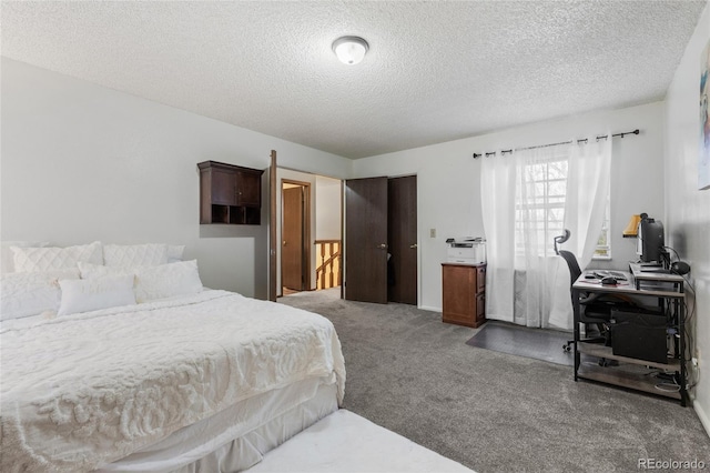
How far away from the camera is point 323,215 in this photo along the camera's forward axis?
7543 millimetres

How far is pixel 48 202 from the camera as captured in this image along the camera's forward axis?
102 inches

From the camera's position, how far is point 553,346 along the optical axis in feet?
10.6

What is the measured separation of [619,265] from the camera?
11.1ft

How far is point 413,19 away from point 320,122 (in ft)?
6.44

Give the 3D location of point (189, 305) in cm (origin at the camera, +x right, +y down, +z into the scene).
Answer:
(-121, 51, 234)

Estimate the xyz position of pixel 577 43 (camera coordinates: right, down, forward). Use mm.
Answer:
(1542, -1335, 2217)

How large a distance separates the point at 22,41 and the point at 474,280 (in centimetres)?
453

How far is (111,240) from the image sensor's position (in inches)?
116

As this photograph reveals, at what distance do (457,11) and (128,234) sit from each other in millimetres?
3264

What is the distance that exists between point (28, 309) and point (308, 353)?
1.84 m

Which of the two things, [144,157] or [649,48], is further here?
[144,157]

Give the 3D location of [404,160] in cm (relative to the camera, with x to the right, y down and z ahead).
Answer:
(78, -121, 508)

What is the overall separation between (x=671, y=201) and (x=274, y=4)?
3.59m

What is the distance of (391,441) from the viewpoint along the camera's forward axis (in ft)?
5.79

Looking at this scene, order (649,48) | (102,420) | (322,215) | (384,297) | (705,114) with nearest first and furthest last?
1. (102,420)
2. (705,114)
3. (649,48)
4. (384,297)
5. (322,215)

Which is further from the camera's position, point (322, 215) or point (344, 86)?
point (322, 215)

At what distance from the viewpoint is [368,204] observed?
5285mm

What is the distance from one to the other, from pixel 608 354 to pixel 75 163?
15.0 ft

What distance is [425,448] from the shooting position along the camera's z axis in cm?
172

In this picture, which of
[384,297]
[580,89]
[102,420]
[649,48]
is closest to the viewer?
[102,420]

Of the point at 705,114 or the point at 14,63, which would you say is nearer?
the point at 705,114

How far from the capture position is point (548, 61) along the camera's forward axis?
2439 millimetres
